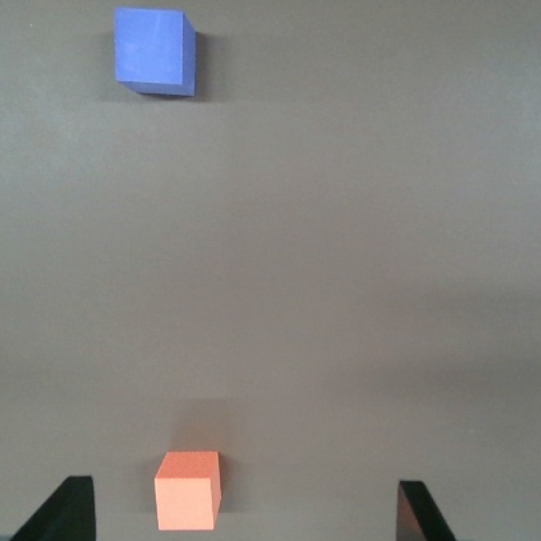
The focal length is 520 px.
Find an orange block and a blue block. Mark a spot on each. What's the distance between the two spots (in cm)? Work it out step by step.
Orange block: at (188, 485), depth ≈ 54.1 cm
Blue block: at (155, 39), depth ≈ 44.7 cm
Offset in the image plane ≈ 42.3 cm
Depth offset = 54.1 − 44.7 = 9.4 cm
Straight-line distance = √(offset in the image plane² + depth offset²) = √(42.3² + 9.4²) = 43.3 cm
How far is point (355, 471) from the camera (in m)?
0.605
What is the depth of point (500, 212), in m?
0.537
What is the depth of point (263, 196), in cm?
53.4
